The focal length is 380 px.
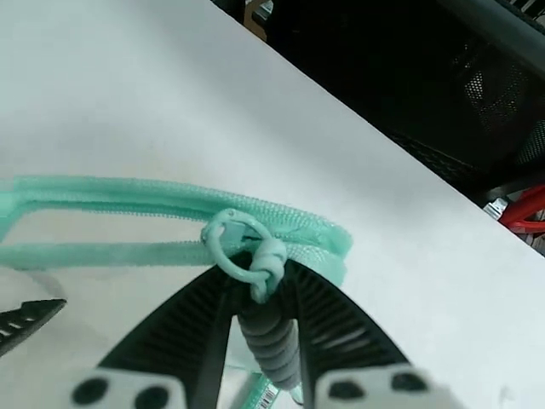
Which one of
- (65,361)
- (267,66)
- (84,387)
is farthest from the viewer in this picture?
(267,66)

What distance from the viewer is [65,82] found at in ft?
1.207

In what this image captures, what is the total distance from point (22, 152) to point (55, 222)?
0.073 metres

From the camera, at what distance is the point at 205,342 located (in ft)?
0.299

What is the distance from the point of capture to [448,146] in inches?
20.46

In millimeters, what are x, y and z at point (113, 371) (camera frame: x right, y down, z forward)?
(-35, 34, 80)

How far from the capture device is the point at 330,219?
0.384 metres

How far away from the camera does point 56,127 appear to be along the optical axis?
34.9 centimetres

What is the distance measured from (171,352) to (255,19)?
58.6cm

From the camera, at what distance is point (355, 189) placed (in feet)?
1.328

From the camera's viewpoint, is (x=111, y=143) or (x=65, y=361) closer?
(x=65, y=361)

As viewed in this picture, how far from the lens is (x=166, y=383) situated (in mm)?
77

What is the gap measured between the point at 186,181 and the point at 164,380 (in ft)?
0.973

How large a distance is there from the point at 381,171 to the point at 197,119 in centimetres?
20.5

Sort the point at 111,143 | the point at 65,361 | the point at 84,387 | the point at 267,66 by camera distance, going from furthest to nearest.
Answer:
the point at 267,66
the point at 111,143
the point at 65,361
the point at 84,387

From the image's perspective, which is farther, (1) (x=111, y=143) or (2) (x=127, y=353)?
(1) (x=111, y=143)

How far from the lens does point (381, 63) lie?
1.568 feet

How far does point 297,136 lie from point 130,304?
23.0 centimetres

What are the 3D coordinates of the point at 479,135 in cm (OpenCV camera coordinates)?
(24.7, -8.5, 47.8)

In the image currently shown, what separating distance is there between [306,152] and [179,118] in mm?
134

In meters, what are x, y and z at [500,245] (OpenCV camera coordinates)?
(0.242, 0.045, 0.425)

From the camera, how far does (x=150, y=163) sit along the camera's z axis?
0.359 metres
